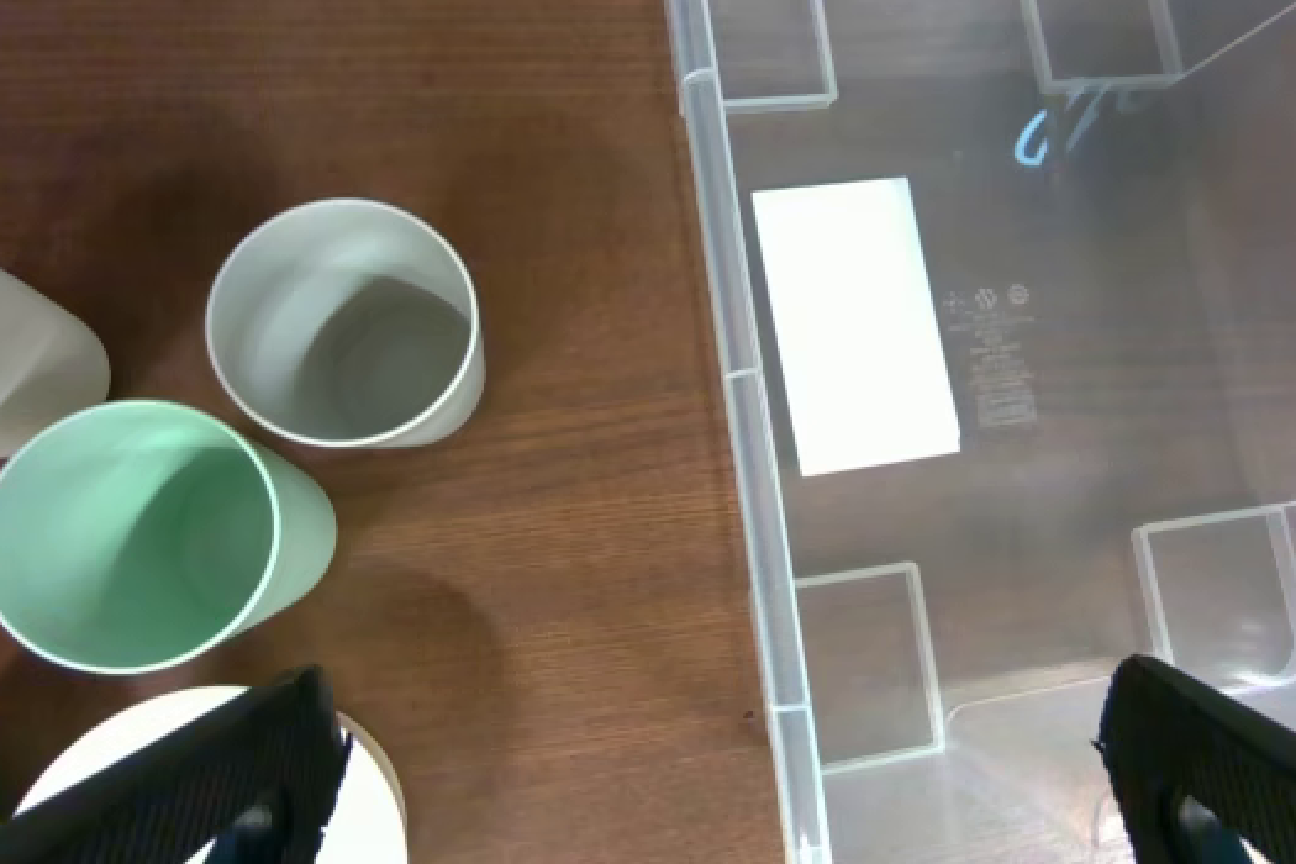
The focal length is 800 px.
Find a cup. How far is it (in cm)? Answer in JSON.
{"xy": [341, 304], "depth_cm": 29.7}
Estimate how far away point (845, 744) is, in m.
0.322
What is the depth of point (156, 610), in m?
0.269
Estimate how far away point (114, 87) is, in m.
0.325
